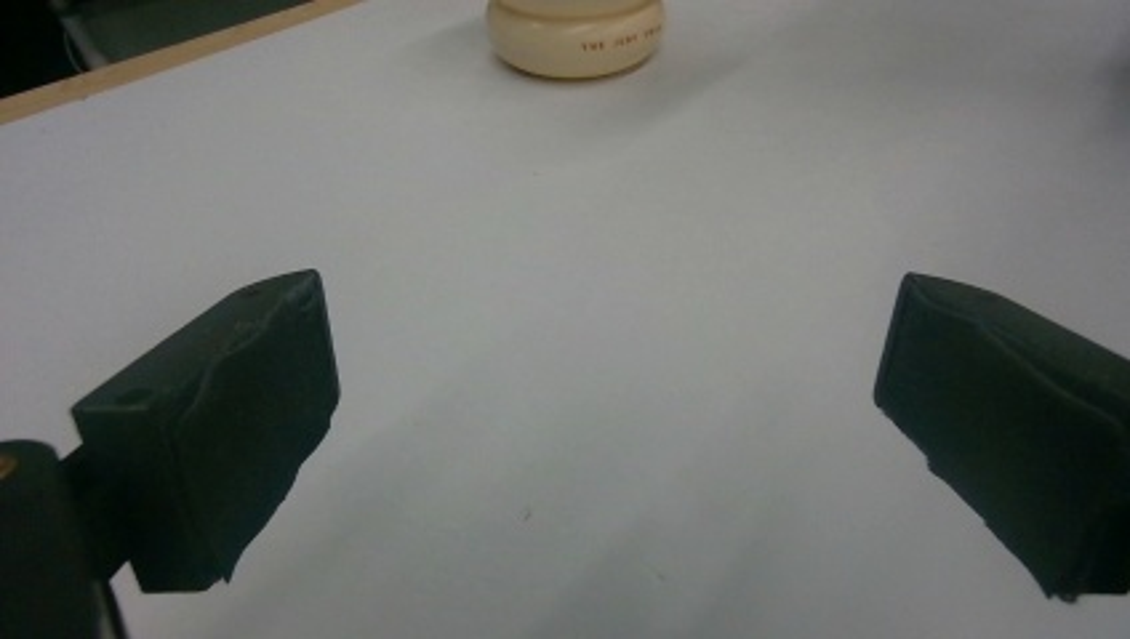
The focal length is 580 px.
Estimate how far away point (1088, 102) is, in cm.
30.0
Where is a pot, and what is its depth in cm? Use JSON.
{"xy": [576, 33], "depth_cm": 29.8}
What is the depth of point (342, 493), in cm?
15.7
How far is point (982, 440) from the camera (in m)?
0.072
